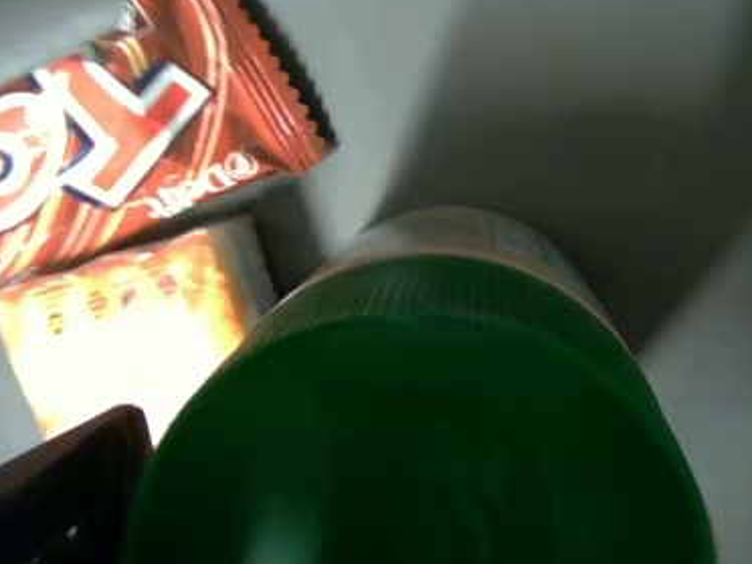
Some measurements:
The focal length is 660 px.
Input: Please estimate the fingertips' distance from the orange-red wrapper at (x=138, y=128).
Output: about 8.5 cm
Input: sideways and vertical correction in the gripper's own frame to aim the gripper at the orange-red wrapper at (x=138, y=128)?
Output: left: 6.1 cm, up: 3.0 cm
